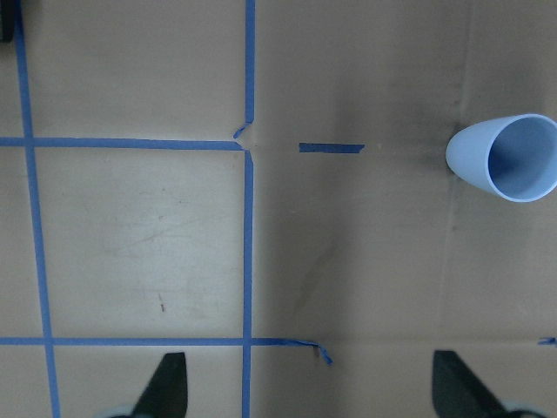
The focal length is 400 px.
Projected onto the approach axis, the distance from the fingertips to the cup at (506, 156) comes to 286 mm.
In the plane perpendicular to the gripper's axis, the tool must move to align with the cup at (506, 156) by 232 mm right and 87 mm up.
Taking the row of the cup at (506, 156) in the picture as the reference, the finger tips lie below it.
